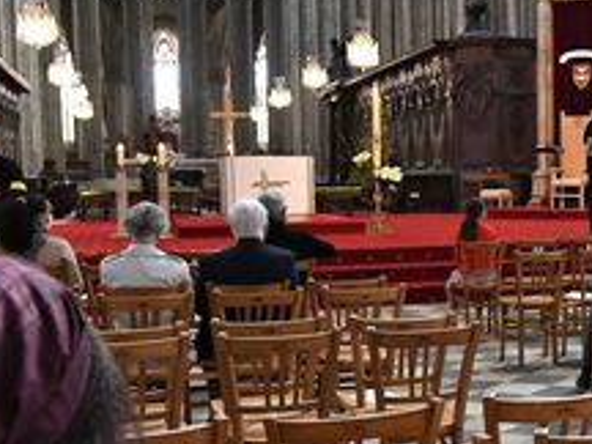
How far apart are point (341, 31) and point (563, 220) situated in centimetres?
2237

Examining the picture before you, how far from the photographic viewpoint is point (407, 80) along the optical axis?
25.9 m

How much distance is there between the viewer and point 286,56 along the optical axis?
45695mm

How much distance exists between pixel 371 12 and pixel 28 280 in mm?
34272

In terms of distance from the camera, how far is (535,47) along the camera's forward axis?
2238cm

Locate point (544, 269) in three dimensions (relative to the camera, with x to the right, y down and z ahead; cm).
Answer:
(237, 45, 1172)

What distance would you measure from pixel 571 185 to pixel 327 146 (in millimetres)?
20294

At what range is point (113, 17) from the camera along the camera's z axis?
159ft

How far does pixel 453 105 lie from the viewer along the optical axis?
2254 centimetres

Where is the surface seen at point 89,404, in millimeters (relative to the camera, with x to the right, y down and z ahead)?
(-213, 191, 1327)

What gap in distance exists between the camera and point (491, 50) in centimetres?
2235

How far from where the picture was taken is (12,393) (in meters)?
1.20

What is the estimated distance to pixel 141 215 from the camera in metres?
7.37

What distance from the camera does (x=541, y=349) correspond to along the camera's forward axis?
1049 centimetres

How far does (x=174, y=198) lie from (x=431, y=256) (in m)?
15.6

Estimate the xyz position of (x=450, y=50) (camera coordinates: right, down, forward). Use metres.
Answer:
(2.85, -3.14, 22.87)

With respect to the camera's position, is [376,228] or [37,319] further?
[376,228]

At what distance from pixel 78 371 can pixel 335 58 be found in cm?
3256

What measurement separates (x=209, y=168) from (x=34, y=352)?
116 ft
